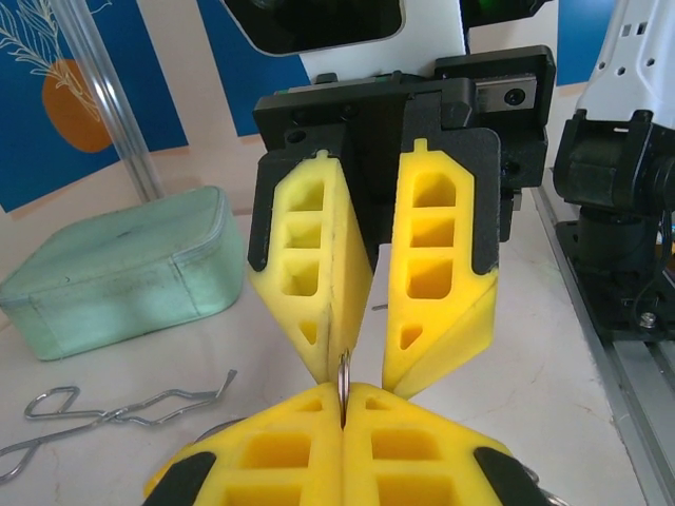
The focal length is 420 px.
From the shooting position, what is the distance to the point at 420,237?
4.25 inches

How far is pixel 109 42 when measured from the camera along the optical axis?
754mm

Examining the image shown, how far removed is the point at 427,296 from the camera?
0.11 metres

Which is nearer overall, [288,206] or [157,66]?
[288,206]

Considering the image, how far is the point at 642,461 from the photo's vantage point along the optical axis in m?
0.25

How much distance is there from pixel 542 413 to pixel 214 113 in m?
0.72

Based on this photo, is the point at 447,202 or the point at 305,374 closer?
the point at 447,202

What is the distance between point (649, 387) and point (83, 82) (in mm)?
931

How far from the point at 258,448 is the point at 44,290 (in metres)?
0.47

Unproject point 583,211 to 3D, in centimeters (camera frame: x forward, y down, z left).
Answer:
(38.0, -3.8, -22.7)

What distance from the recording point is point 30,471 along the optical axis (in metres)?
0.34

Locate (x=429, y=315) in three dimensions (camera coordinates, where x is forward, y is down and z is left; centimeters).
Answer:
(9.7, 1.5, -2.1)

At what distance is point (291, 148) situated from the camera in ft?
0.42

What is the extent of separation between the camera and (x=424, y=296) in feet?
0.35

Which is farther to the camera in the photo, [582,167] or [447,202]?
[582,167]

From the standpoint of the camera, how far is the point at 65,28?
0.73 metres

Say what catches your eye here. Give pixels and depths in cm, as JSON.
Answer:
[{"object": "mint-green pouch", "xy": [116, 274], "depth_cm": 44.6}]

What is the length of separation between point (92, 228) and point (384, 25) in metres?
0.59
